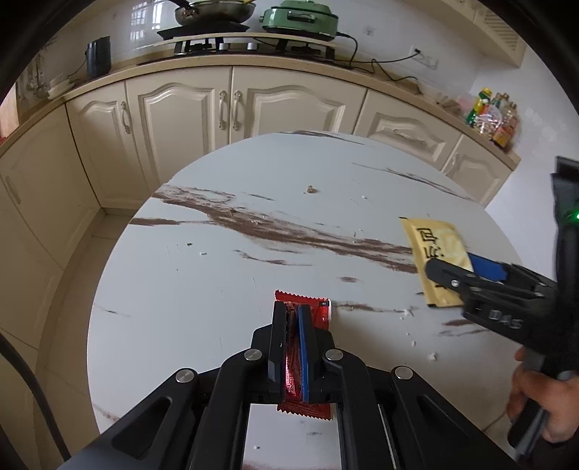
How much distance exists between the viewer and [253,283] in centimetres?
14.8

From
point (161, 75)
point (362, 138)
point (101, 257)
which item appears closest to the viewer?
point (362, 138)

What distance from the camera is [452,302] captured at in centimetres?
15.7

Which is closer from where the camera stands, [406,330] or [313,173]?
[406,330]

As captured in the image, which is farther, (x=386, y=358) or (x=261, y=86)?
(x=261, y=86)

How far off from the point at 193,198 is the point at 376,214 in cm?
16.8

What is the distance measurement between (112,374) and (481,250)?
14.68 inches

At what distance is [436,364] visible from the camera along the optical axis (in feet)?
0.420

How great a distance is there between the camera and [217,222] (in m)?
0.175

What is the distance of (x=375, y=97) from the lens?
22.43 inches

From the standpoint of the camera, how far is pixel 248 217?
0.601 ft

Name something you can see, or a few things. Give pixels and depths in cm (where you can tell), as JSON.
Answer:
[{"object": "stove", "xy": [217, 40]}, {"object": "wrapper", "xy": [320, 313], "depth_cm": 13.5}, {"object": "counter", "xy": [217, 289], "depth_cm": 14.1}]

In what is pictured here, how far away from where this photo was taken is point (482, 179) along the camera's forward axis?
0.724m

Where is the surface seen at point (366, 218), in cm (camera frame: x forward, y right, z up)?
(20.7, 7.0, 3.5)

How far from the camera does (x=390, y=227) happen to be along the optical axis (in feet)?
0.676

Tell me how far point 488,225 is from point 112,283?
46.1 centimetres

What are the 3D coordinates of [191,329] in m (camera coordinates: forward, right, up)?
(0.122, -0.056, -0.042)

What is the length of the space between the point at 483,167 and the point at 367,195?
90.9cm
